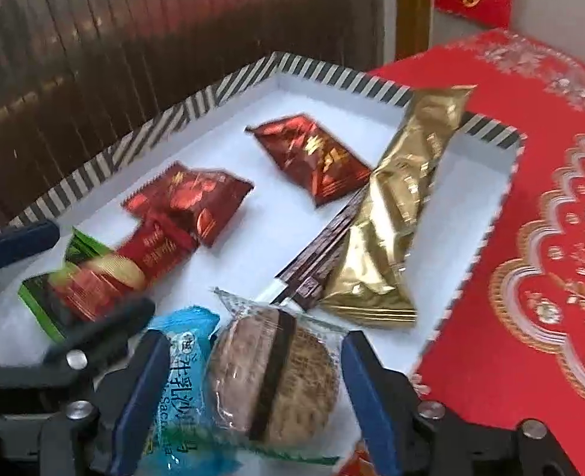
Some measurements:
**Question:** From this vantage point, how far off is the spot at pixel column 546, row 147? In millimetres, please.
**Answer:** 267

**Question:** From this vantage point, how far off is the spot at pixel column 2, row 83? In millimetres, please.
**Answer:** 284

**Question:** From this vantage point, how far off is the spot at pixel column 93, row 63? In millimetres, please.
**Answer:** 352

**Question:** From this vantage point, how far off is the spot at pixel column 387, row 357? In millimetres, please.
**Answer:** 160

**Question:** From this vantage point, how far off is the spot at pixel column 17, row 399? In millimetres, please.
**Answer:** 85

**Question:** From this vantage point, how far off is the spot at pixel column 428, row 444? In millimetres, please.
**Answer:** 64

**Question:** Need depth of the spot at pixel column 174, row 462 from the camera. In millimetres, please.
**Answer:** 115

